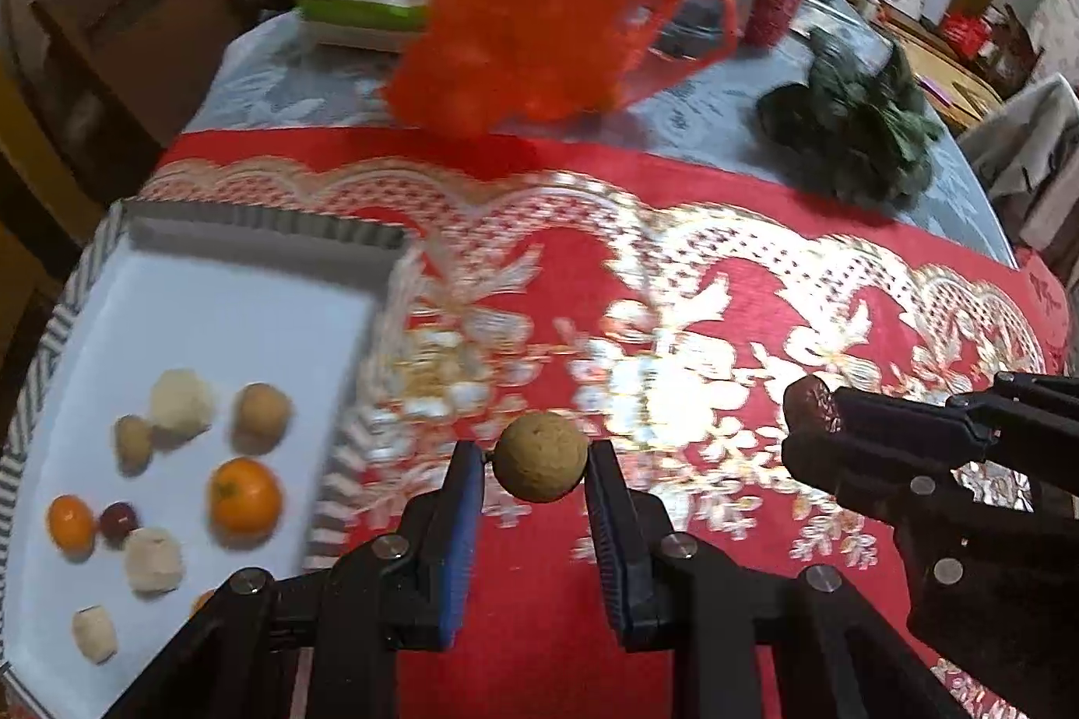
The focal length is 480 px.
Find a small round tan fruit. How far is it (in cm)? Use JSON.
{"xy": [539, 454], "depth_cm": 10.7}
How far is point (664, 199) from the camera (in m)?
0.280
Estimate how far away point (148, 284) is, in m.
0.227
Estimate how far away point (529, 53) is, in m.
0.237
